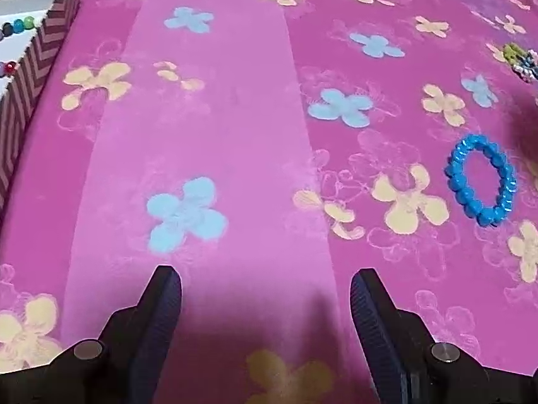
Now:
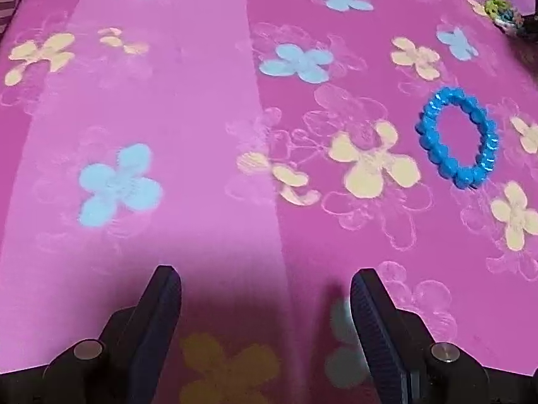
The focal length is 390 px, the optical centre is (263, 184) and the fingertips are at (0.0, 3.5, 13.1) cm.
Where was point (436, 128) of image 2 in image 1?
[463, 172]
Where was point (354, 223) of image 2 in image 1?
[395, 256]
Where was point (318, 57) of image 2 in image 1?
[359, 102]
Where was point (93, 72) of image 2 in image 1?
[152, 104]
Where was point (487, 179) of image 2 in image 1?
[506, 219]
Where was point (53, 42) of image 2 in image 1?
[109, 71]
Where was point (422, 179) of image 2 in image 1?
[451, 218]
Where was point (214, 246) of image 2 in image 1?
[275, 274]
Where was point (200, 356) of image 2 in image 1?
[263, 371]
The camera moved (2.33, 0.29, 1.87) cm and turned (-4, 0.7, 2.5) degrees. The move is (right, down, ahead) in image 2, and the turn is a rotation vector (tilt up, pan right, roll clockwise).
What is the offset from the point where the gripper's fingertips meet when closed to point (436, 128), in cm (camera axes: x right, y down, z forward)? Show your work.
Same point in image 1: (463, 172)
Lens distortion: too large to triangulate
Depth ≈ 19.9 cm
Right of the camera ≈ 9.6 cm
Down from the camera ≈ -3.1 cm
Offset = (right, down, depth) − fingertips = (9.6, -3.1, 19.9) − (0.0, 3.5, 13.1) = (9.6, -6.6, 6.8) cm
Between the fingers? no
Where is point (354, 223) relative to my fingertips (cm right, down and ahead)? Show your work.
Same point in image 1: (395, 256)
Lens distortion: too large to triangulate
Depth ≈ 16.1 cm
Right of the camera ≈ 3.9 cm
Down from the camera ≈ 1.7 cm
Offset = (right, down, depth) − fingertips = (3.9, 1.7, 16.1) − (0.0, 3.5, 13.1) = (3.9, -1.8, 3.0) cm
Between the fingers? no
